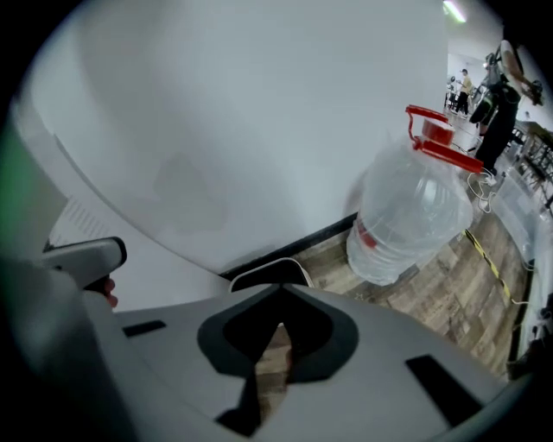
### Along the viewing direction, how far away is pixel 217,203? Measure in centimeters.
approx. 30.2 cm

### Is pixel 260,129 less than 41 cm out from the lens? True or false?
true

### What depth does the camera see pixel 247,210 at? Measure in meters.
approx. 0.348 m

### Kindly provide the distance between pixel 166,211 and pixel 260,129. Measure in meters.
approx. 0.286 m

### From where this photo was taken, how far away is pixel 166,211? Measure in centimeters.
approx. 26.1 cm

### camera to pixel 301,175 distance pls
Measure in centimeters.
approx. 32.2 cm

